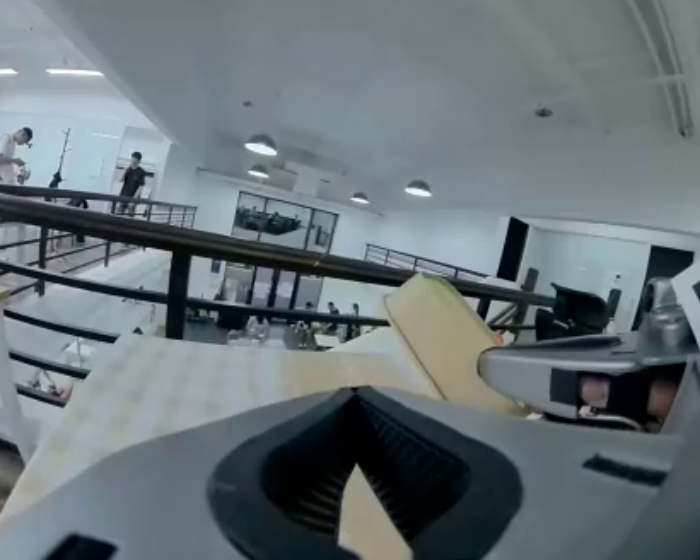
### what depth is the spot at pixel column 526, row 245 at
Give it in meters. Tell me briefly.
Looks like 5.10 meters.

### Depth reading at the spot at pixel column 562, row 304 in meters? Tell me briefly.
Approximately 0.99 meters.

### From where this photo was taken, how far away is the container at column 441, row 332 in meters? Answer in a sentence.
The camera is 0.21 meters from the container at column 441, row 332.

### which one closer to camera, the spot at pixel column 572, row 328 or the spot at pixel column 149, row 103? Tell me briefly.
The spot at pixel column 572, row 328.

### Can you tell if the spot at pixel column 239, row 280 is more than 7 meters away from the camera? Answer yes or no.
yes

### depth of the spot at pixel column 303, row 292
Give it in meters. Tell me briefly.
Approximately 9.13 meters.

### Estimate how far the spot at pixel column 149, row 103 lies from the container at column 441, row 332 in the physical scene. Give it in meters. Tell me briefly.
Just about 4.11 meters.

### Estimate the distance that separates the spot at pixel column 157, row 388 and the spot at pixel column 526, row 245. Give it in meters. Answer in a sentence.
My estimate is 6.45 meters.

